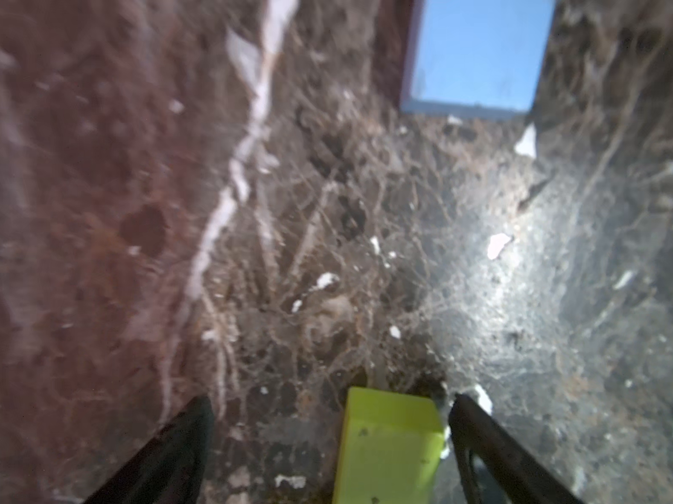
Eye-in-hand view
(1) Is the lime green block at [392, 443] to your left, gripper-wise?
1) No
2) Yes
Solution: 1
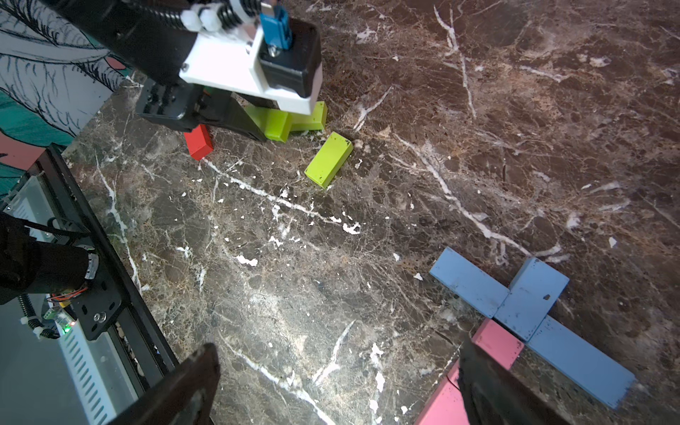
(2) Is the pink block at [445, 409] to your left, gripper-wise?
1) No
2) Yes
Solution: 1
